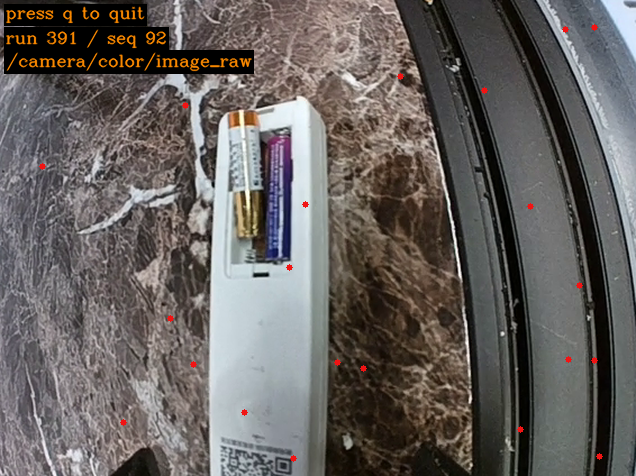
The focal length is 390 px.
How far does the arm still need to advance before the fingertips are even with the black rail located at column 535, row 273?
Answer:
1.2 inches.
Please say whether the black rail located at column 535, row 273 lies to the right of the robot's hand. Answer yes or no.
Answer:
Yes.
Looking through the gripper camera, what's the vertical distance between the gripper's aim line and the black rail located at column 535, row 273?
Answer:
Up by 1.7 inches.
